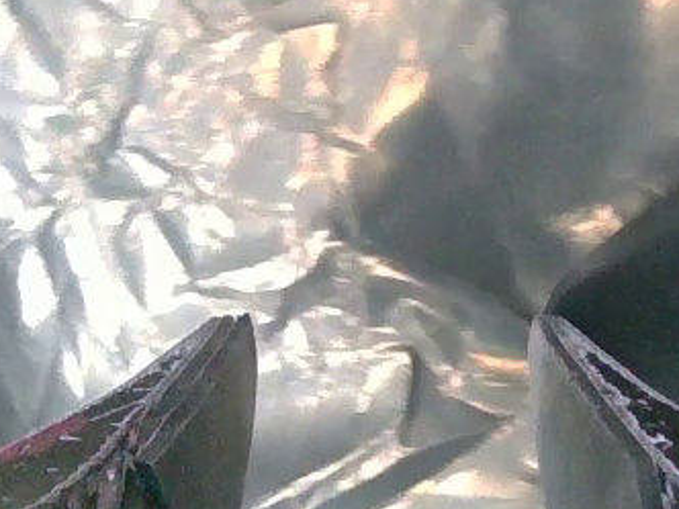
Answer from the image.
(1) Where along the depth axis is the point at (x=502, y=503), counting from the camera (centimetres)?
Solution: around 17.2 centimetres
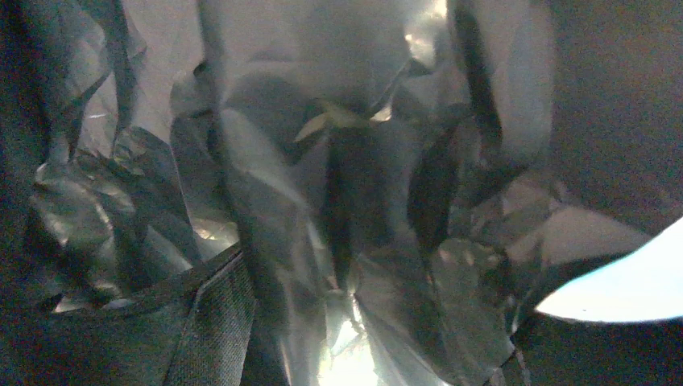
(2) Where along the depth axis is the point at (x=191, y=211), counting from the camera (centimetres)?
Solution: around 15.3 centimetres
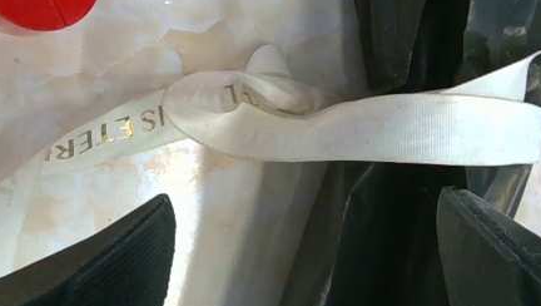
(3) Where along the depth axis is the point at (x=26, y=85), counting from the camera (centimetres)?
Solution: around 20.9 centimetres
